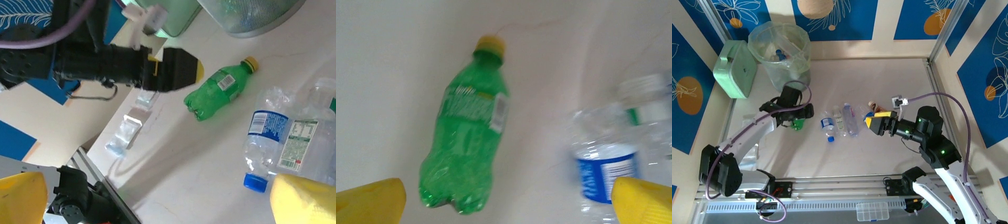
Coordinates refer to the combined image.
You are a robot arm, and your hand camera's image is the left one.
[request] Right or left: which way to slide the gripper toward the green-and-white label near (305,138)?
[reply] right
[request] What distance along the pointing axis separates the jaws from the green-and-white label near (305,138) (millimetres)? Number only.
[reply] 198
